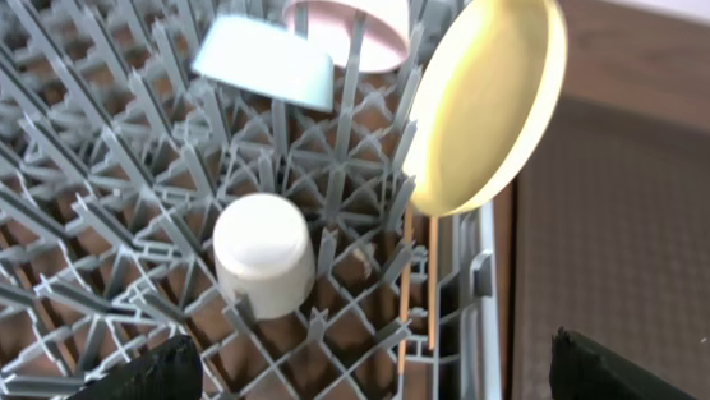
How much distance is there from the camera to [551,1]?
24.7 centimetres

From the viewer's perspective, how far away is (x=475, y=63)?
35.7 centimetres

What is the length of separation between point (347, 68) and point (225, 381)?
26.9 centimetres

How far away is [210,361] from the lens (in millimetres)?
319

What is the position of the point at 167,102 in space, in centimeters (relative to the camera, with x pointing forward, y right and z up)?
(40.2, -17.8, 9.2)

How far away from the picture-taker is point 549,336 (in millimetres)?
356

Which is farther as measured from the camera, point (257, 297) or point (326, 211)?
point (326, 211)

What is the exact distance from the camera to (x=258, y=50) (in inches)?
11.93

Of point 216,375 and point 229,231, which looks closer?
point 229,231

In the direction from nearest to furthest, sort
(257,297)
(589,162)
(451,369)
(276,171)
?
(257,297) < (451,369) < (276,171) < (589,162)

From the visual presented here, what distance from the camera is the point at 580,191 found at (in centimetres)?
42.9

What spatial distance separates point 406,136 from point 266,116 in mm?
146

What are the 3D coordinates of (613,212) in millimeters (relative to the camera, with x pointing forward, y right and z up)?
(422, 272, -13)

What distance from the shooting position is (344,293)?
341mm

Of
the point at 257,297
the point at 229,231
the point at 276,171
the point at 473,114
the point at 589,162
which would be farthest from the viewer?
the point at 589,162

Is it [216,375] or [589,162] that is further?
[589,162]

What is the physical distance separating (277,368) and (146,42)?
0.347m

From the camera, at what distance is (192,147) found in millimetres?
296

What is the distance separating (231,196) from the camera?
365 millimetres

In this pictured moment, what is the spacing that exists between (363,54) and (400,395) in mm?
326

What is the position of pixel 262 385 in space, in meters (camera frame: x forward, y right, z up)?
(0.314, -0.070, -0.141)

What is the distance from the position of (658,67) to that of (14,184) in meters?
0.730

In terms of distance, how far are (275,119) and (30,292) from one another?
220 mm
